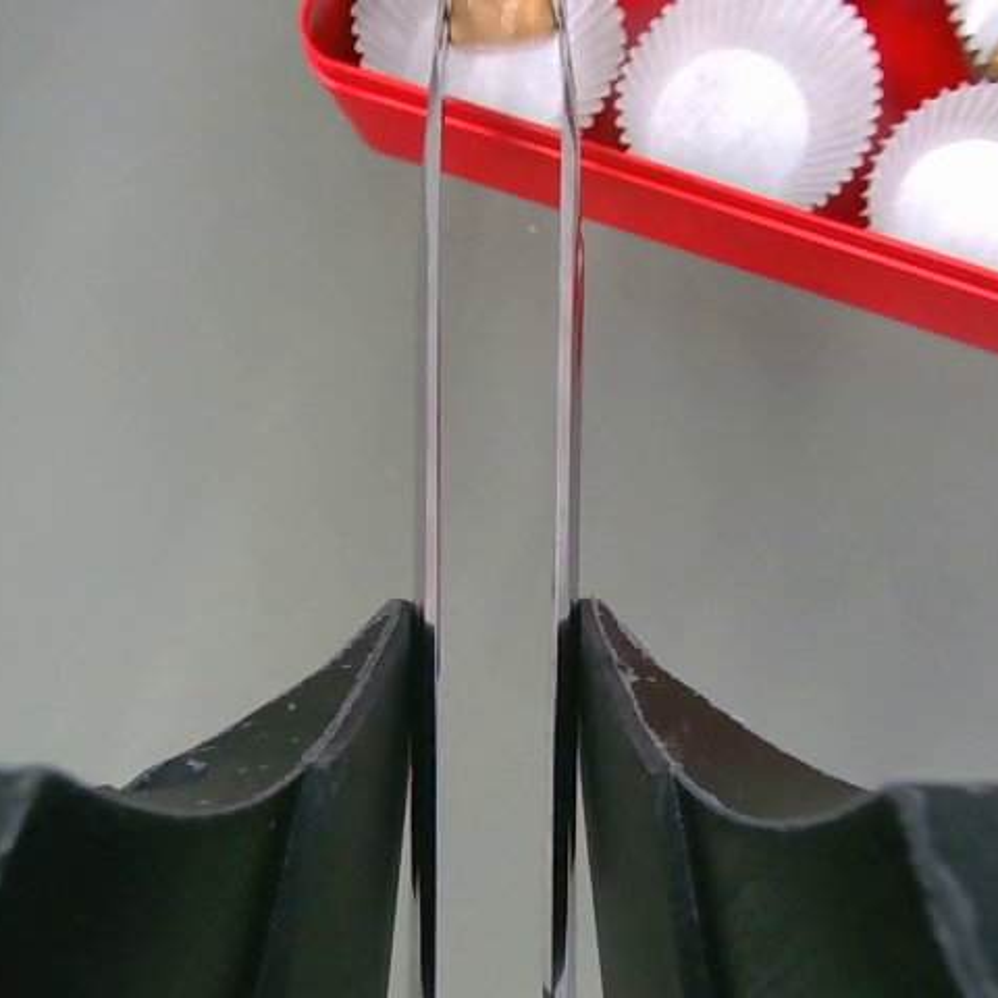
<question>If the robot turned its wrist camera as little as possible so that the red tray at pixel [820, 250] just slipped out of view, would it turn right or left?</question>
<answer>Left.</answer>
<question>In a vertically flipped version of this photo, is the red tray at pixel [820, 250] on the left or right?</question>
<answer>Right.</answer>
